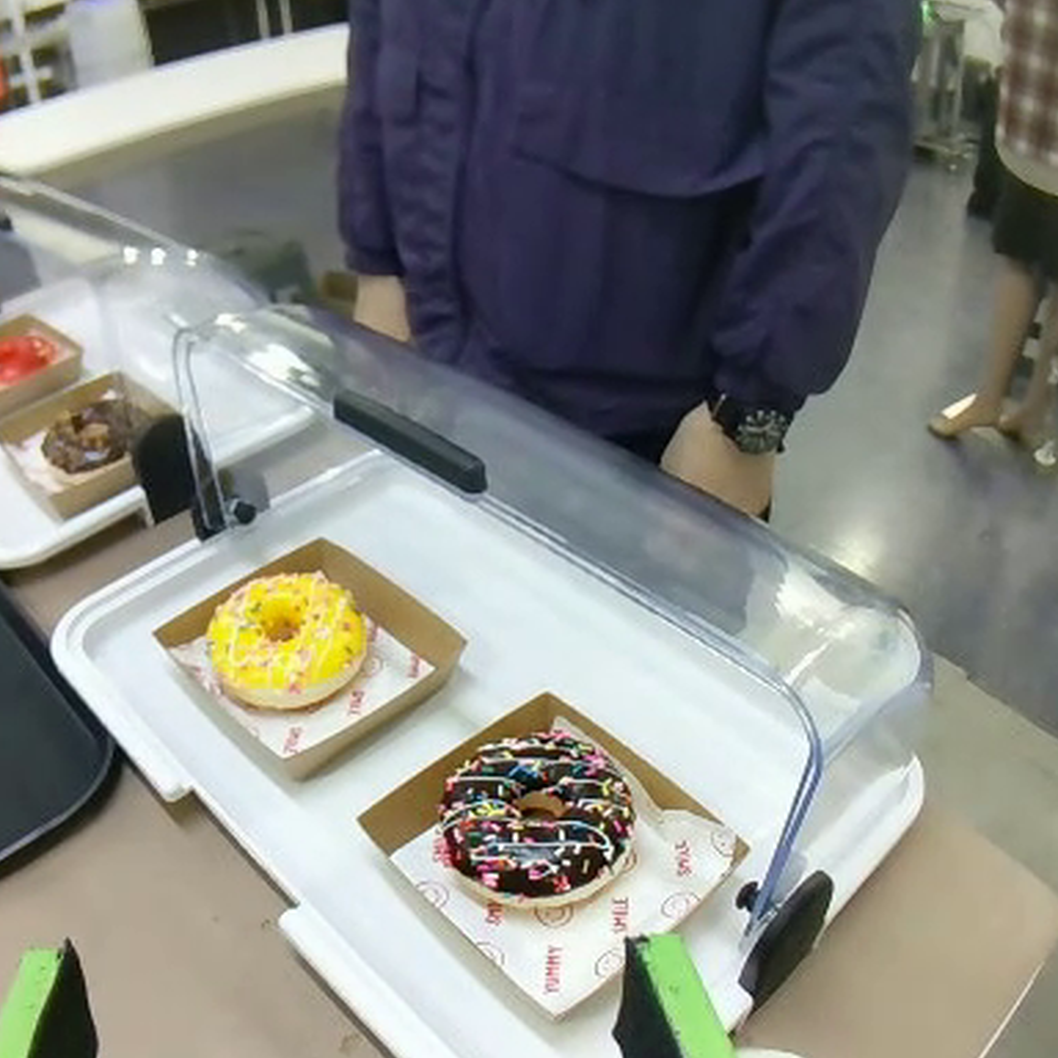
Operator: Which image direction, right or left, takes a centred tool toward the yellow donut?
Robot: left
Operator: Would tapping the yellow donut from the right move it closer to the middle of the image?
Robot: no
